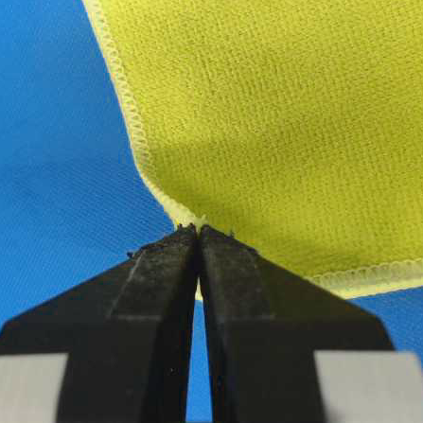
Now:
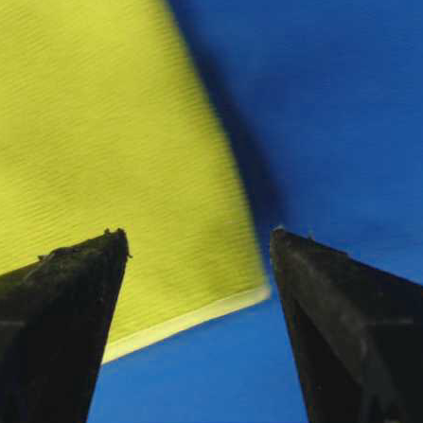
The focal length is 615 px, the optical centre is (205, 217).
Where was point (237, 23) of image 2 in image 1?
out of view
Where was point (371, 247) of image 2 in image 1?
out of view
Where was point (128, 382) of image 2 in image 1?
out of view
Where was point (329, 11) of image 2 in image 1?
out of view
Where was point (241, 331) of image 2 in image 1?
out of view
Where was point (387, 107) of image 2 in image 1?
out of view
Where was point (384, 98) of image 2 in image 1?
out of view
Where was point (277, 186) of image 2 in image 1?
out of view
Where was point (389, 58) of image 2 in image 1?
out of view
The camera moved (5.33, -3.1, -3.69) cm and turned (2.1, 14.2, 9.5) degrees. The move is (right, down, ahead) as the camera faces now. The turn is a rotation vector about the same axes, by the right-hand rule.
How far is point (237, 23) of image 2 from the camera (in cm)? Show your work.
In image 1: out of view, so can't triangulate
Depth by eye ≈ 21.6 cm
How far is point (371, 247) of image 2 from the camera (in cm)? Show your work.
In image 1: out of view, so can't triangulate
Depth by eye ≈ 21.8 cm
